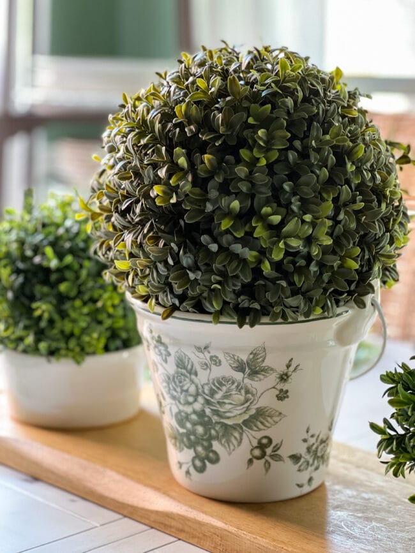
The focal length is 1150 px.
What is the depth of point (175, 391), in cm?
74.4
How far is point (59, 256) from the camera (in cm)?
86.4
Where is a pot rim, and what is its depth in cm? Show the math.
Location: (262, 322)
Endpoints: (135, 309), (369, 305)
Size in the image = sqrt((369 - 135)**2 + (309 - 305)**2) = 234 px
Real size ~ 14.5 cm
Distance from the camera = focal length * real size / size in the image = 1150 * 14.5 / 234 = 71.3 cm
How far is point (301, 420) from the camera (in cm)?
74.2
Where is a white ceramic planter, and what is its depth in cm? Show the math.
Location: (251, 398)
Endpoints: (163, 418), (347, 379)
Size in the image = sqrt((347 - 163)**2 + (418 - 379)**2) = 188 px
Real size ~ 12.0 cm
Distance from the camera = focal length * real size / size in the image = 1150 * 12.0 / 188 = 73.4 cm
